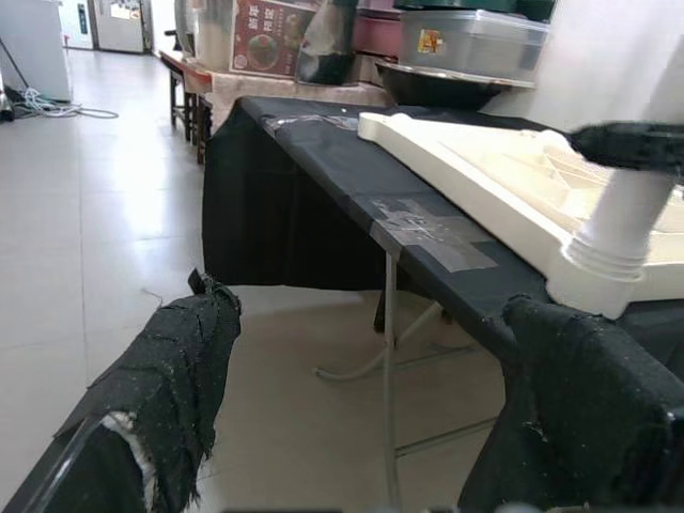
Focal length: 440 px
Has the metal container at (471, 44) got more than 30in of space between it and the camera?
yes
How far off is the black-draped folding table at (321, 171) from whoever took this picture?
about 22.5in
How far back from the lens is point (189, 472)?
about 2.9in
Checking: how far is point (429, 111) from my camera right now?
about 42.1in
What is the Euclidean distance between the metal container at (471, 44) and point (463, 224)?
about 31.9in
